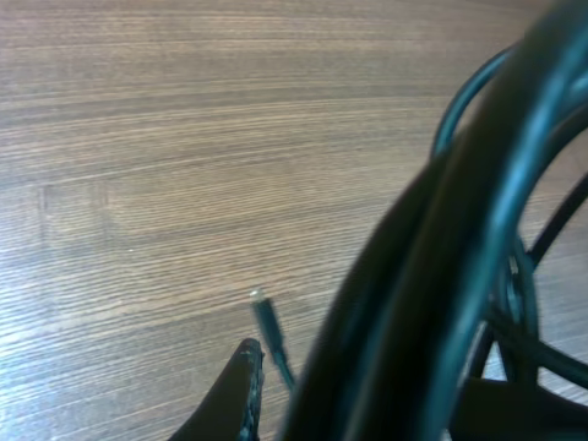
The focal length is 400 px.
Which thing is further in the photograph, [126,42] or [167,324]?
[126,42]

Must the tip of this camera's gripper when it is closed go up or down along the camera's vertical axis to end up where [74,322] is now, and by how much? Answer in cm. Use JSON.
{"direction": "down", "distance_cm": 2.6}

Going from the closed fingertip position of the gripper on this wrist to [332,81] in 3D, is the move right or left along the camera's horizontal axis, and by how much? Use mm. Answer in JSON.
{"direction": "right", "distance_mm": 36}

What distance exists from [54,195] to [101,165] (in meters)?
0.034

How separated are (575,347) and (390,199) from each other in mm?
194

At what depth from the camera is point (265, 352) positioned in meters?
0.253

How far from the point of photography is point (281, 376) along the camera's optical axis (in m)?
0.251

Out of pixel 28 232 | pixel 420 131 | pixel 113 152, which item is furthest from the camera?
pixel 420 131

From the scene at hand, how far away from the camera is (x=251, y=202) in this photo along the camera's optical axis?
288 millimetres

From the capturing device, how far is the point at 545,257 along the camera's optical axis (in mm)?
347

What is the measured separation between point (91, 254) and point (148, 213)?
4.3cm

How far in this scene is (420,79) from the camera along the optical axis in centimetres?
38.2

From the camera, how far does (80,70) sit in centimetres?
28.6

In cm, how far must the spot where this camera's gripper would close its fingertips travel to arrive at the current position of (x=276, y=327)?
17.0

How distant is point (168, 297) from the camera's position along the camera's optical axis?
0.249 m

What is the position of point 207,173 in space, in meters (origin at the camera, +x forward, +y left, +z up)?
(0.286, 0.062, 0.034)

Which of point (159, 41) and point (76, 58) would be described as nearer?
point (76, 58)

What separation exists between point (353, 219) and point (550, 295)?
0.184 m

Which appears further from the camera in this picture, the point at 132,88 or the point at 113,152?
the point at 132,88

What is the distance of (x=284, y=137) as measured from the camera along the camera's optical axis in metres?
0.315

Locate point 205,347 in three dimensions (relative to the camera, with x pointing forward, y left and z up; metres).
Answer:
(0.245, 0.055, -0.079)

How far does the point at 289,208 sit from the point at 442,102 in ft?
0.653

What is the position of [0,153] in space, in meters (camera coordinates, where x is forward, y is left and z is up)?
(0.251, 0.188, 0.043)

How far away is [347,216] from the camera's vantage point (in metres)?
0.305

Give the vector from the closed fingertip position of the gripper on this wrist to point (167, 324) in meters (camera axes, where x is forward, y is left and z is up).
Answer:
(0.148, 0.076, -0.030)

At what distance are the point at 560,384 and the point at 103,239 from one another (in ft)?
1.145

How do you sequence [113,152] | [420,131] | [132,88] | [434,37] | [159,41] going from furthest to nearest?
[434,37], [420,131], [159,41], [132,88], [113,152]
